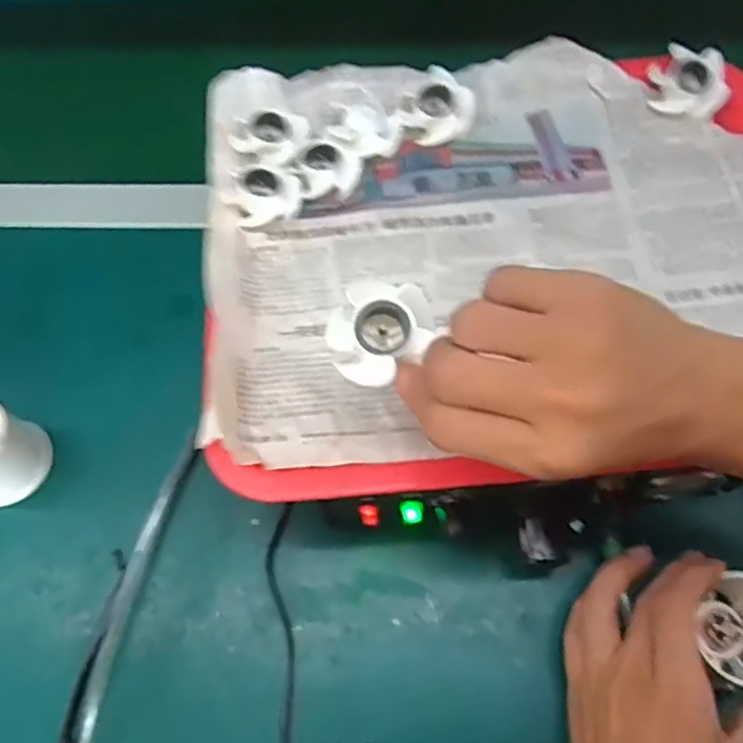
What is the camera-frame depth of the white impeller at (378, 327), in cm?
26.7
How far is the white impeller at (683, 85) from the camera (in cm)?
40.1
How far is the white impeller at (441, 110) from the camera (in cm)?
40.5
